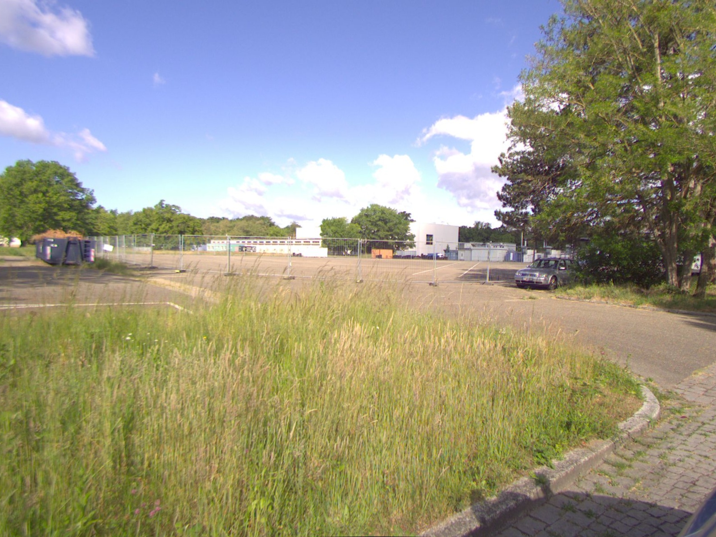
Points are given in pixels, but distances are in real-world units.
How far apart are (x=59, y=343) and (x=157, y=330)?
1.12 meters

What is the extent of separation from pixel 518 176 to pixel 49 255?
1050 inches

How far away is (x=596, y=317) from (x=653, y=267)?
328 inches

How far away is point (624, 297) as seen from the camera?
1469cm

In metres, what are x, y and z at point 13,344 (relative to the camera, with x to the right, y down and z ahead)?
(-3.38, 0.72, 4.53)

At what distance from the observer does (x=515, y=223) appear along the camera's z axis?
76.9 feet

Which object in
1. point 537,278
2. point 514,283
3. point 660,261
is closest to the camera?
point 660,261

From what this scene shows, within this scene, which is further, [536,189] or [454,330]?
[536,189]

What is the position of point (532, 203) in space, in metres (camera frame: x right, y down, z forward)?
(10.17, -3.62, 25.37)

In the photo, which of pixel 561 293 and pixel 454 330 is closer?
pixel 454 330

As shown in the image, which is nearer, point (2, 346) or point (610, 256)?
point (2, 346)

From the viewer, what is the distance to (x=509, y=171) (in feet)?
80.8

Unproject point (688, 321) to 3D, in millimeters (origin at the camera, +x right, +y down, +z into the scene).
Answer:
(8215, 1253, 10692)

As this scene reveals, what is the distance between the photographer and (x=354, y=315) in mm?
6067

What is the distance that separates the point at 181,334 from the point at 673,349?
7.65 meters

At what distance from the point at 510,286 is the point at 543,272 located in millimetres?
1702

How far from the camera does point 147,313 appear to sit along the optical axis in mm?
6880

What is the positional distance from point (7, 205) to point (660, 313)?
79.4m

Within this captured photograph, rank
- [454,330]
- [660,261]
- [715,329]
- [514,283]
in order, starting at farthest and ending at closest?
[514,283] → [660,261] → [715,329] → [454,330]

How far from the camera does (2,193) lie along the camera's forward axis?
208 feet

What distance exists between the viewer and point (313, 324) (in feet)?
17.2

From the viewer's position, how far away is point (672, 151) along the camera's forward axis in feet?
43.7

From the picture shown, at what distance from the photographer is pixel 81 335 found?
474cm
